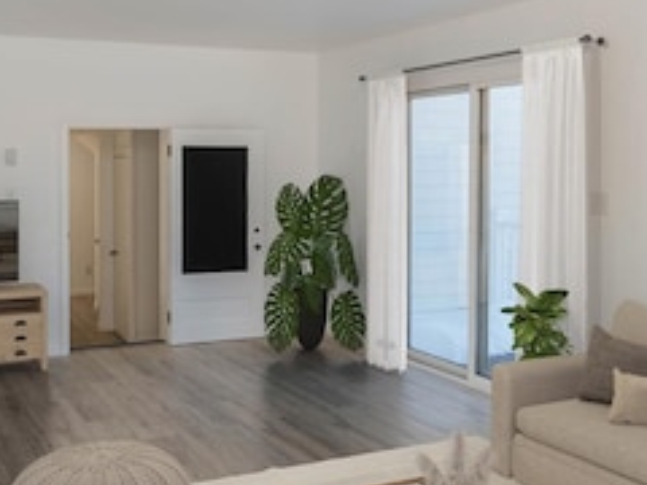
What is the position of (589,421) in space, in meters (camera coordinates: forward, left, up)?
(4.16, -1.19, -0.80)

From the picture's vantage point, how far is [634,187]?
5028 mm

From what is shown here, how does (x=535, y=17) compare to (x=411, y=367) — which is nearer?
(x=535, y=17)

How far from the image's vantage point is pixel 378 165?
281 inches

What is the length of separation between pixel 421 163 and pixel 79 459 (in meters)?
4.11

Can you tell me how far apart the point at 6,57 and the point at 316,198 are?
2.71 m

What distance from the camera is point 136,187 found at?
877cm

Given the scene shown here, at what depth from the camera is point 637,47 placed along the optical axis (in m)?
4.94

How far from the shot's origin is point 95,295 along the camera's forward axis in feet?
32.8

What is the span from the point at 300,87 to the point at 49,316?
2.99m

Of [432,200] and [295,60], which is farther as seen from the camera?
[295,60]

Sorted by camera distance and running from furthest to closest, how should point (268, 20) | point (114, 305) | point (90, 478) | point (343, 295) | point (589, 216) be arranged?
point (114, 305) > point (343, 295) > point (268, 20) > point (589, 216) > point (90, 478)

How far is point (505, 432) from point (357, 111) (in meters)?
3.88

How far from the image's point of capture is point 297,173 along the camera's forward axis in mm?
8530

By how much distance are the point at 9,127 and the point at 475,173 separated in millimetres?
3699

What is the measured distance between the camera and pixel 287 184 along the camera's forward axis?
8.26 meters

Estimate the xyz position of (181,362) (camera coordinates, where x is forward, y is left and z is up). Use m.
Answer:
(7.39, 1.12, -0.95)

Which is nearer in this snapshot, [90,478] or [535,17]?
[90,478]

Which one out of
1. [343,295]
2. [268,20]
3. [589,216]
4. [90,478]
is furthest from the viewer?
[343,295]

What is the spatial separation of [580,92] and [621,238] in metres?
0.84

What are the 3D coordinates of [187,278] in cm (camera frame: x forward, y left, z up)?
(807, 118, -31)

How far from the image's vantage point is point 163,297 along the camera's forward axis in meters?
8.30

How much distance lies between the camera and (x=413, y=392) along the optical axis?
21.1 ft
